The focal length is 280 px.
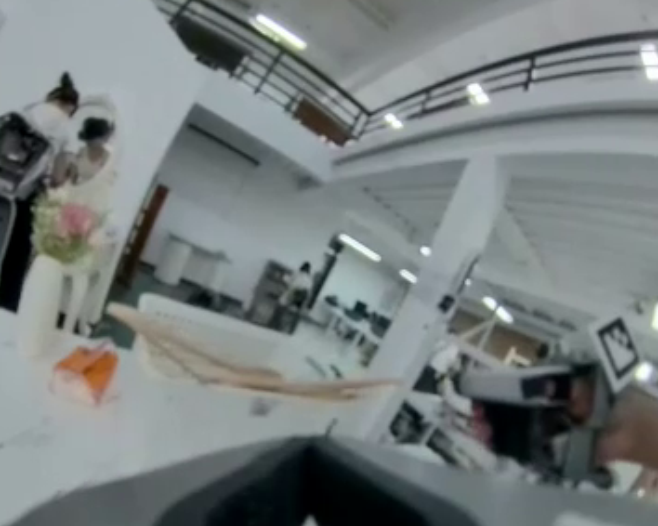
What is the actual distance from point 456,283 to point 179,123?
2.146 meters

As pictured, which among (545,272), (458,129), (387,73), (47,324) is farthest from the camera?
(387,73)

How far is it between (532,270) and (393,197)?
2.087 m

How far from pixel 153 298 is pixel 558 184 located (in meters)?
2.718

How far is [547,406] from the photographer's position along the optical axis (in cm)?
20.3

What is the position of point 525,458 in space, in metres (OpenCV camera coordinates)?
(0.198, 0.184, 0.207)

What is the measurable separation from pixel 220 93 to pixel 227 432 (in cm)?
372.5

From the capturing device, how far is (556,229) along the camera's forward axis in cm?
244.6

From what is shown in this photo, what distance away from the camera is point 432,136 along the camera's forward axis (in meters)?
2.371

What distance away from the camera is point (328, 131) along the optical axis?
13.224 ft

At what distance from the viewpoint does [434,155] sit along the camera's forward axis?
2284 millimetres

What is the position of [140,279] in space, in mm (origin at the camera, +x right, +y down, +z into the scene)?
(-2536, 173, 3298)

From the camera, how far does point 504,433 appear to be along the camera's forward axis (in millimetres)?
218

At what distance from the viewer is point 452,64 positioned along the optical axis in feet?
11.015

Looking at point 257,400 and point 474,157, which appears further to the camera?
point 474,157

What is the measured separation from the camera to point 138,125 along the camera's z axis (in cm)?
161.4

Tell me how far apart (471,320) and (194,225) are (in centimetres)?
497.6

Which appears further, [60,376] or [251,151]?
[251,151]

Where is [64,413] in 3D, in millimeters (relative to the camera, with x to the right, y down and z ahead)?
(-428, 233, 299)

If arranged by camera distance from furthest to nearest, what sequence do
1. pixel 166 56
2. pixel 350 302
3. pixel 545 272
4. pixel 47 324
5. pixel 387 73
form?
pixel 350 302, pixel 387 73, pixel 545 272, pixel 166 56, pixel 47 324

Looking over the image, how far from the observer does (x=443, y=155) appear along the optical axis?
218.2 cm

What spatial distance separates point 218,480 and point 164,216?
4.397m

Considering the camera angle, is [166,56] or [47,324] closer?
[47,324]
